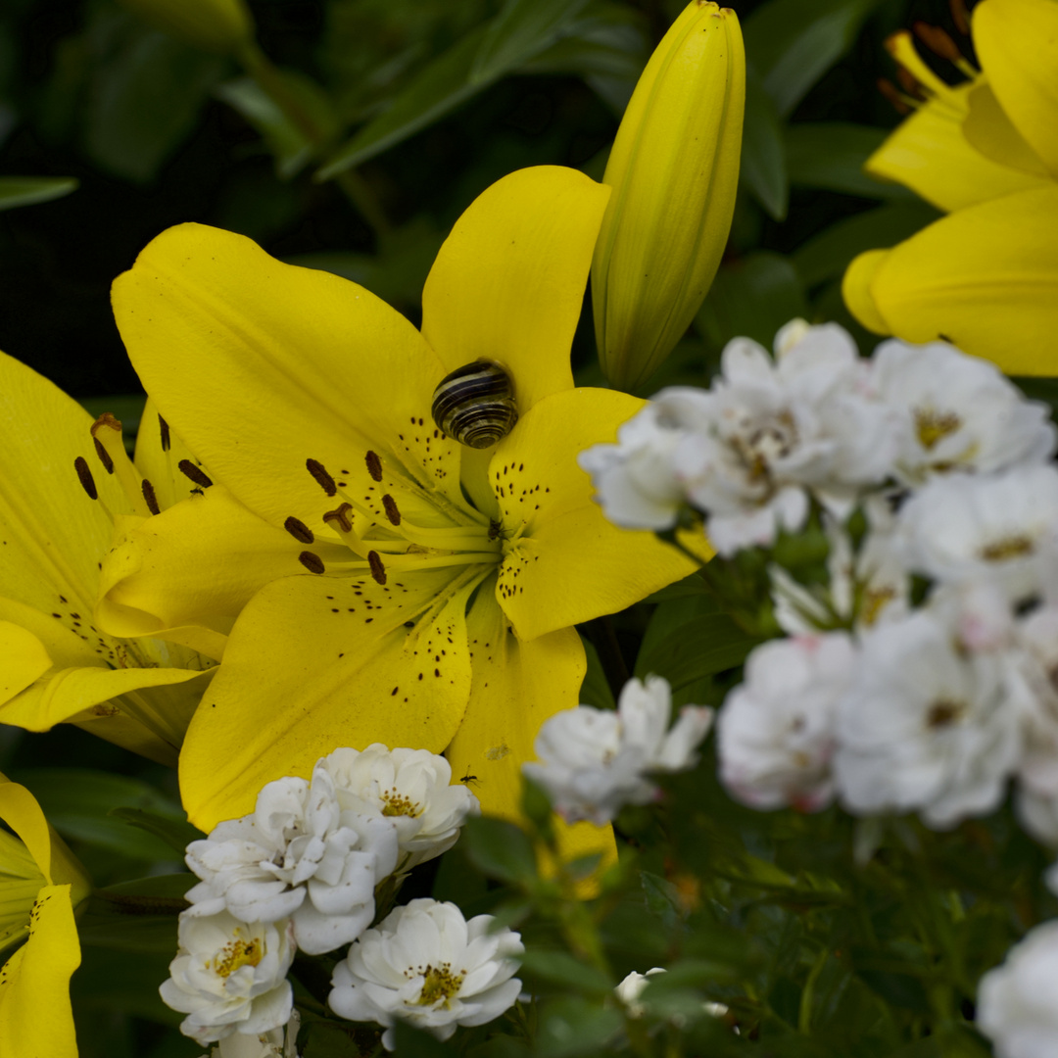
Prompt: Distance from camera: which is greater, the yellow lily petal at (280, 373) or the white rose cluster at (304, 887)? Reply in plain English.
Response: Between the yellow lily petal at (280, 373) and the white rose cluster at (304, 887), the more distant from the lens is the yellow lily petal.

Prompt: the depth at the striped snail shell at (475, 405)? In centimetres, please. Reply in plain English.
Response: From where the picture was taken, the striped snail shell at (475, 405) is about 41 centimetres away.

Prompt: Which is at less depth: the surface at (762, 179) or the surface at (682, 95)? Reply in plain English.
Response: For the surface at (762, 179) versus the surface at (682, 95), closer to the camera is the surface at (682, 95).

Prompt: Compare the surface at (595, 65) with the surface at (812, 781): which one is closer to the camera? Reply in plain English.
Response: Looking at the surface at (595, 65) and the surface at (812, 781), what sits nearer the lens is the surface at (812, 781).

